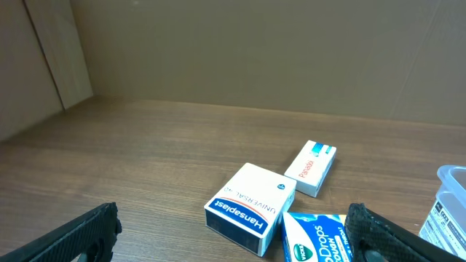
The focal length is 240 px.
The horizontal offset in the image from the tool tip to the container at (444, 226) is 205 mm to the right.
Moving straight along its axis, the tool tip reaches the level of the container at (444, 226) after 94 mm.
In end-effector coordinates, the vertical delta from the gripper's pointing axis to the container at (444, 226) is 111 mm down.
